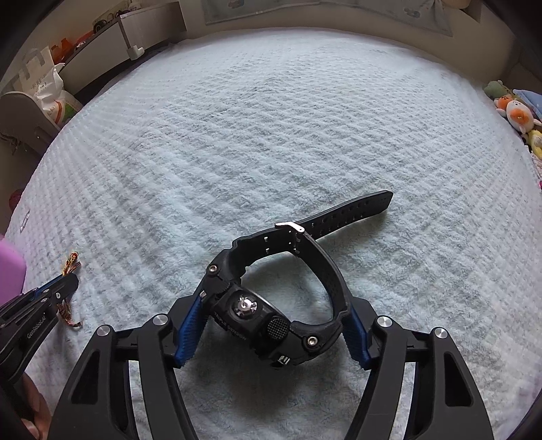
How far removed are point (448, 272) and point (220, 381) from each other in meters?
0.169

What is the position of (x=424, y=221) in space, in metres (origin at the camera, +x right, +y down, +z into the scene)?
(0.118, -0.007, 0.130)

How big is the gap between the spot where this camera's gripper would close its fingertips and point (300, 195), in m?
0.068

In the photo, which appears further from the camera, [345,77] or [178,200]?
[345,77]

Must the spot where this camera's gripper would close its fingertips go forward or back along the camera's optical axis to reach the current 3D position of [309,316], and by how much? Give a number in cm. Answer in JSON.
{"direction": "back", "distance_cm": 1.9}

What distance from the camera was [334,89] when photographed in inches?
8.90

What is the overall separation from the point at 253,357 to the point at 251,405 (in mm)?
31

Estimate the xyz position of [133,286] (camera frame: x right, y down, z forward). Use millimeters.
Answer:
(-101, 41, 124)

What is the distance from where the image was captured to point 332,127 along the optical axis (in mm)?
185

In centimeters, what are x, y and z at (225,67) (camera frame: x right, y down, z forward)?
(-8.7, -30.6, 29.5)

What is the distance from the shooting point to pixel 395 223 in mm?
132

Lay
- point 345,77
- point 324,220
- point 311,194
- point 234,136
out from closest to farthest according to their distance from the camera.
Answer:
1. point 324,220
2. point 311,194
3. point 234,136
4. point 345,77

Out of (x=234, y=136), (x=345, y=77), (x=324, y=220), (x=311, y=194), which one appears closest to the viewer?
(x=324, y=220)

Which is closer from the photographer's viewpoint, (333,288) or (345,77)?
(333,288)

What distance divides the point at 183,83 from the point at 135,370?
413 mm

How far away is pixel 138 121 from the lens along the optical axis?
0.769 ft

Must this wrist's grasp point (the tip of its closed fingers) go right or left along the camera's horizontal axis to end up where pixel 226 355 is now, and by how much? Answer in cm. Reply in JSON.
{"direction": "left", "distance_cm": 2.7}

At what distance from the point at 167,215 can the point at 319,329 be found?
0.133 m

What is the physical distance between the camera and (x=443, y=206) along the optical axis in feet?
0.443

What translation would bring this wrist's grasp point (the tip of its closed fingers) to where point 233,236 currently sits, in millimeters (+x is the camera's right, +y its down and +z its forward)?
(-27, -33, 7)

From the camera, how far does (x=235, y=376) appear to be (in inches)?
3.77

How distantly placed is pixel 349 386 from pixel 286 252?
0.092 metres

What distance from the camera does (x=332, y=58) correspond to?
0.300 meters

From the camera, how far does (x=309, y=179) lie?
154mm

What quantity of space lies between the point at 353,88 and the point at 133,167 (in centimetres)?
29.9

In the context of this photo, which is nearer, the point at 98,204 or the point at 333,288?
the point at 333,288

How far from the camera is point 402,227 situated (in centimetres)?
13.0
